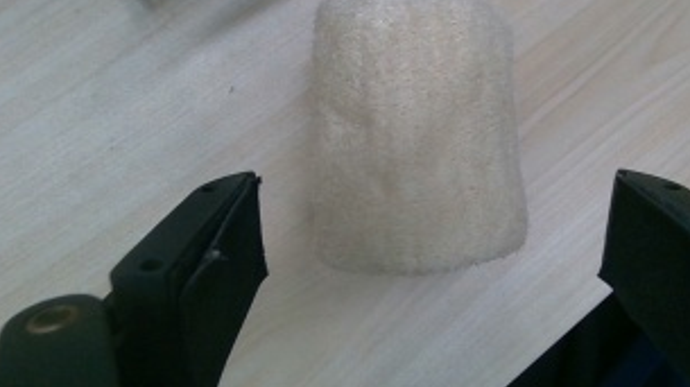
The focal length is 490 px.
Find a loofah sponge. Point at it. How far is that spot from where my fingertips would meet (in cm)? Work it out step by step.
Where the fingertips would meet: at (428, 202), depth ≈ 11.4 cm
Loofah sponge: at (417, 182), depth ≈ 12.6 cm
Forward = object depth - fingertip depth = 12.6 - 11.4 = 1.2 cm
Right of the fingertips ≈ -0.2 cm
Down from the fingertips ≈ -0.4 cm
Straight-line distance = √(forward² + right² + down²) = √(1.2² + (-0.2)² + (-0.4)²) = 1.3 cm
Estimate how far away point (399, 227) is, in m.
0.126
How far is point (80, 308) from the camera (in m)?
0.064
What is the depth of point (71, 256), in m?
0.165
